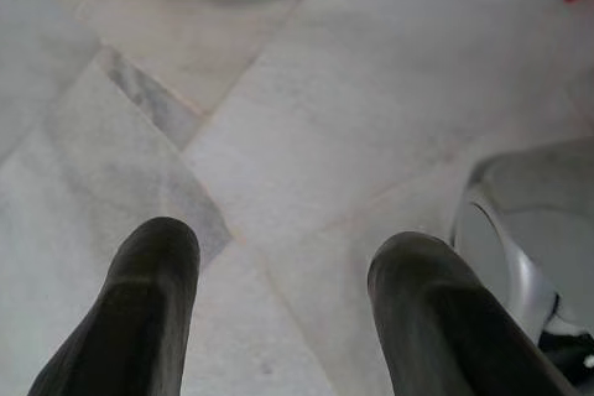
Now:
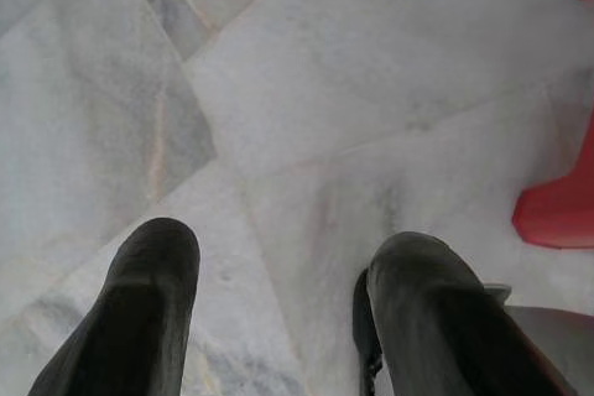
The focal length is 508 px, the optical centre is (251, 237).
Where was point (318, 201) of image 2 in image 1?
[352, 262]
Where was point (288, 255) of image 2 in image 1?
[333, 329]
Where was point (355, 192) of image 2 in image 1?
hidden
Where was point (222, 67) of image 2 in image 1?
[220, 148]
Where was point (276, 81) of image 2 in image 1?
[279, 149]
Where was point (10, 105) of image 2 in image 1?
[12, 233]
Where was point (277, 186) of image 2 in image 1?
[304, 256]
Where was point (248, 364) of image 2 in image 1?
out of view
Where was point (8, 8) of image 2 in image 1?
[2, 141]
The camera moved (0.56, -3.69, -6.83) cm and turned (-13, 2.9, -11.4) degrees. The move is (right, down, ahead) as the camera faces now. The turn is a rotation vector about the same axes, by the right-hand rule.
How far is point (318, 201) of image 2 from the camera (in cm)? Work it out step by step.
Same point in image 1: (352, 262)
Lens distortion: small
With the camera's turn undone = (352, 262) rotated by (13, -2.9, 11.4) degrees = (331, 164)
Disparity in y = 164 − 201 = -37 px
Pixels from centre = 164 − 237 = -73 px
Depth = (focal length × move down − pixels from centre × move ahead) / disparity = (508 × (-3.69) − (-73) × (-6.83)) / (-37) = (-1874.52 − 498.59) / (-37) = -2373.11 / (-37) = 64.1 cm
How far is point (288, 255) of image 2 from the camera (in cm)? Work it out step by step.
Same point in image 1: (333, 329)
Lens distortion: small
With the camera's turn undone = (333, 329) rotated by (13, -2.9, 11.4) degrees = (298, 225)
Disparity in y = 225 − 255 = -30 px
Pixels from centre = 225 − 237 = -12 px
Depth = (focal length × move down − pixels from centre × move ahead) / disparity = (508 × (-3.69) − (-12) × (-6.83)) / (-30) = (-1874.52 − 81.96) / (-30) = -1956.48 / (-30) = 65.2 cm
